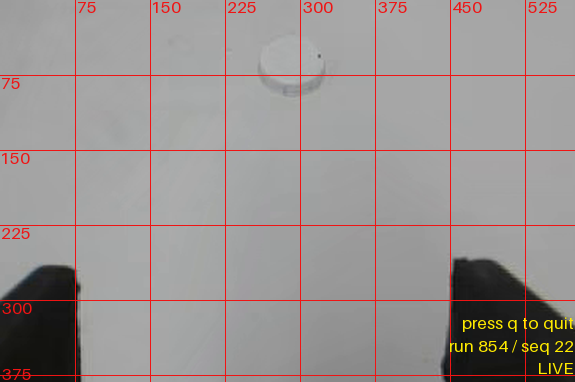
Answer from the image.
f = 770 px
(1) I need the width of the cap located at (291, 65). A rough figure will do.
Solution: That'd be about 40 millimeters.
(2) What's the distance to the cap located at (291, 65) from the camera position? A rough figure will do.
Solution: Estimated at 463 millimeters.
